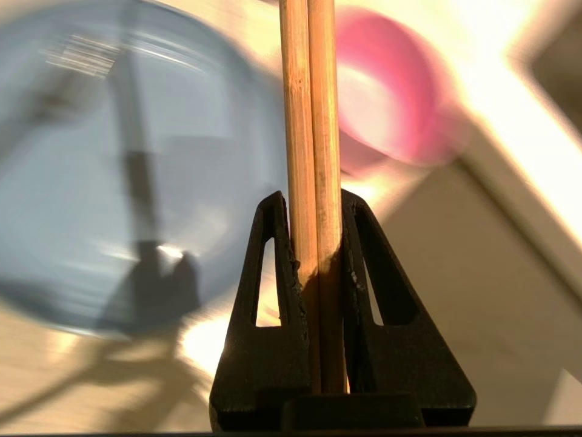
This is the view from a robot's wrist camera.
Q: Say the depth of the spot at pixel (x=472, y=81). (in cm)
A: Approximately 39.8 centimetres.
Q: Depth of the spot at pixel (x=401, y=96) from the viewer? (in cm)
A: Approximately 31.9 centimetres.
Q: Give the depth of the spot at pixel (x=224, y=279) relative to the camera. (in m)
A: Approximately 0.239 metres.
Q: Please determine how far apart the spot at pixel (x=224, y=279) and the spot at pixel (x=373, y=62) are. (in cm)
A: Approximately 20.3 centimetres.
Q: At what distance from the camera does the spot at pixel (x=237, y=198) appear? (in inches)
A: Approximately 10.1 inches.
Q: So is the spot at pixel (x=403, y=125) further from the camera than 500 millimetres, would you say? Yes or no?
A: No.
